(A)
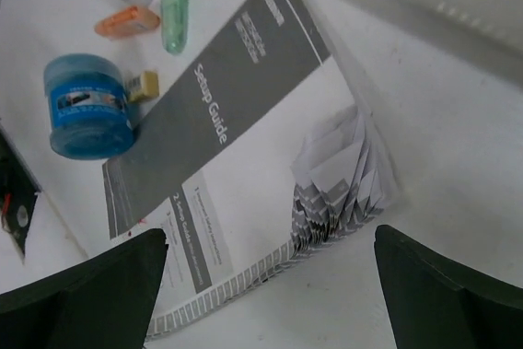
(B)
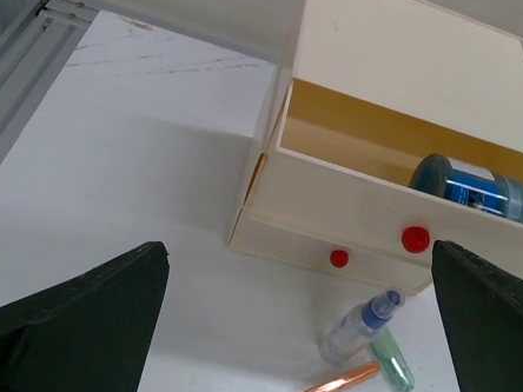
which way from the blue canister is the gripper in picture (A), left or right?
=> right
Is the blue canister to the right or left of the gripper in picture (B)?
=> right
